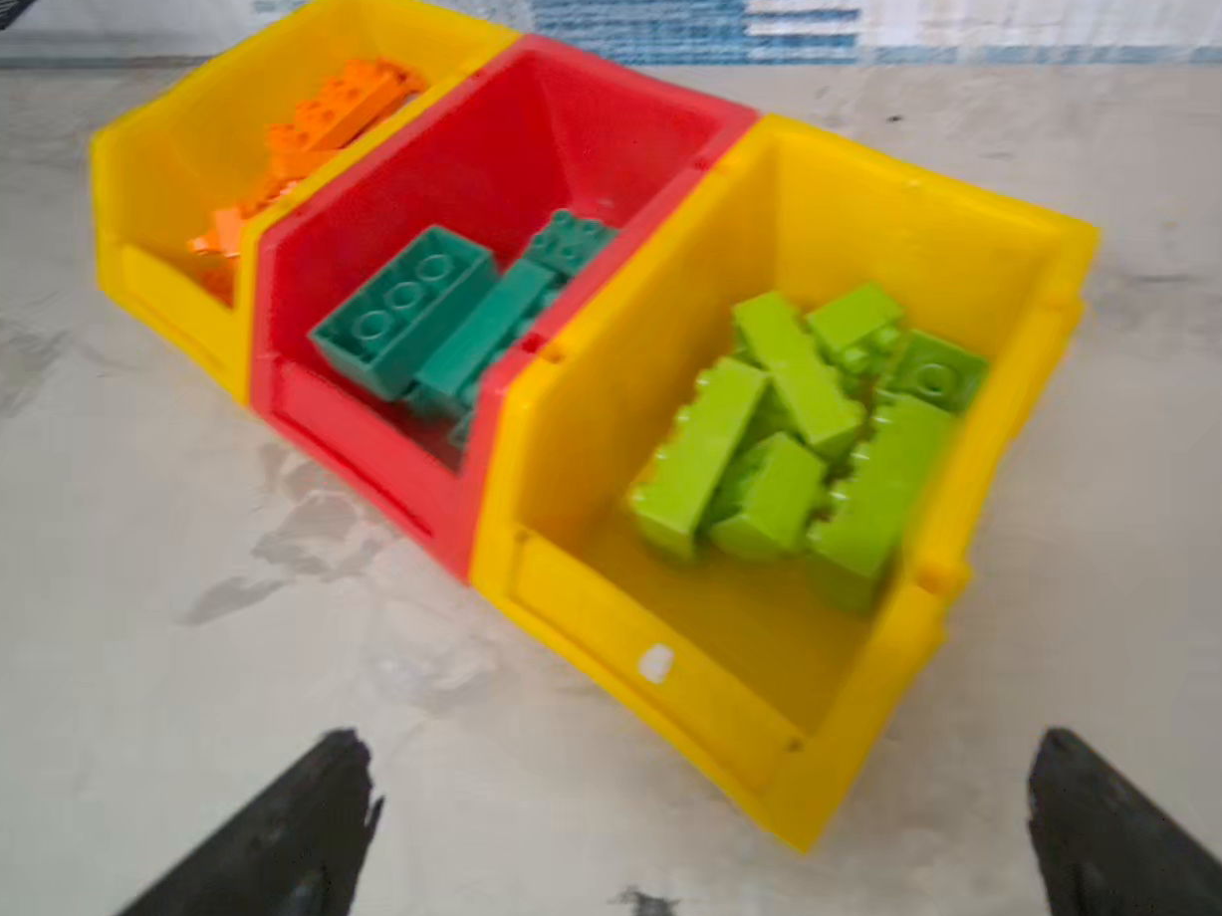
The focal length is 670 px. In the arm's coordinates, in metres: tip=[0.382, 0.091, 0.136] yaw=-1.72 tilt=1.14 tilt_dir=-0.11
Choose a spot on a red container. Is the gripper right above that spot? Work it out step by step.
Red container: pixel (554, 129)
Where the gripper would land: (731, 879)
Offset right in the picture ≈ -0.069 m
Offset up in the picture ≈ 0.270 m
Picture right, in the arm's axes = (cos(yaw), sin(yaw)) = (cos(-1.72), sin(-1.72)) = (-0.149, -0.989)
Picture up, in the arm's axes = (-sin(yaw), cos(yaw)) = (0.989, -0.149)
Move = offset right · picture right + offset up · picture up = -0.069 · (-0.149, -0.989) + 0.270 · (0.989, -0.149) = (0.277, 0.028) m
New position = tip + move = (0.382, 0.091) + (0.277, 0.028) = (0.659, 0.119) m
Distance to move = √(0.277² + 0.028²) = 0.278 m
Lined up (within 0.02 m)? 0.278 ≥ 0.02, so no
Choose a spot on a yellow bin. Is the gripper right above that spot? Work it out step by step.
Yellow bin: pixel (985, 279)
Where the gripper would land: (731, 879)
Offset right in the picture ≈ 0.094 m
Offset up in the picture ≈ 0.149 m
Picture right, in the arm's axes = (cos(yaw), sin(yaw)) = (cos(-1.72), sin(-1.72)) = (-0.149, -0.989)
Picture up, in the arm's axes = (-sin(yaw), cos(yaw)) = (0.989, -0.149)
Move = offset right · picture right + offset up · picture up = 0.094 · (-0.149, -0.989) + 0.149 · (0.989, -0.149) = (0.133, -0.115) m
New position = tip + move = (0.382, 0.091) + (0.133, -0.115) = (0.515, -0.024) m
Distance to move = √(0.133² + (-0.115)²) = 0.176 m
Lined up (within 0.02 m)? 0.176 ≥ 0.02, so no
